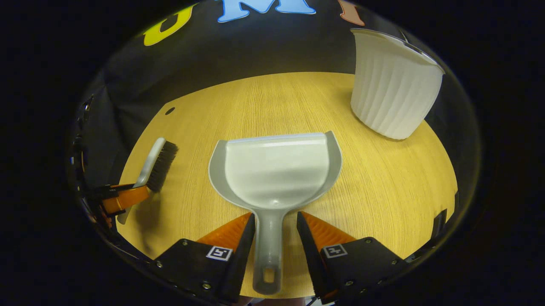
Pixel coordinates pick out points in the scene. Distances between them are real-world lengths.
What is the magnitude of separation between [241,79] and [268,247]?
22.66 inches

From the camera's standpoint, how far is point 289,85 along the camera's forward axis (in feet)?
1.194

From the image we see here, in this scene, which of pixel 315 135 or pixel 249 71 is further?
pixel 249 71

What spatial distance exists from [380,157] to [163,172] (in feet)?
1.456

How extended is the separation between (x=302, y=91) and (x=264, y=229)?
0.372m

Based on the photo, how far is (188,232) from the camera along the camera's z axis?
6.19 inches

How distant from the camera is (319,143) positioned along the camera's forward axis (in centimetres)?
21.7

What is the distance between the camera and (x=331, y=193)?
0.587 feet

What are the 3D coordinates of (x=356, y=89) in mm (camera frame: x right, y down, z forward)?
(169, -156, 208)

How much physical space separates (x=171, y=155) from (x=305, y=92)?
1.275 feet

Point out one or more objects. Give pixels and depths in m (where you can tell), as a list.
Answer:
- garbage bin [391, 95]
- broom [156, 164]
- dustpan [274, 170]: 0.203 m

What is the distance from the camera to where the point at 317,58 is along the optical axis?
14.34 inches

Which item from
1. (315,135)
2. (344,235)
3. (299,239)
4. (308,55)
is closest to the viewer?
(344,235)

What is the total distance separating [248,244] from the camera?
94 millimetres

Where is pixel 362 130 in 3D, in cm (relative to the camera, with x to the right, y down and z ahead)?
(18.5, -6.2, 23.7)

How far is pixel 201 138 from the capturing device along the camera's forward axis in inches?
10.58

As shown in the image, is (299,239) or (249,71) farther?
(249,71)

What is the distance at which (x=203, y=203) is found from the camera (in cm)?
18.8
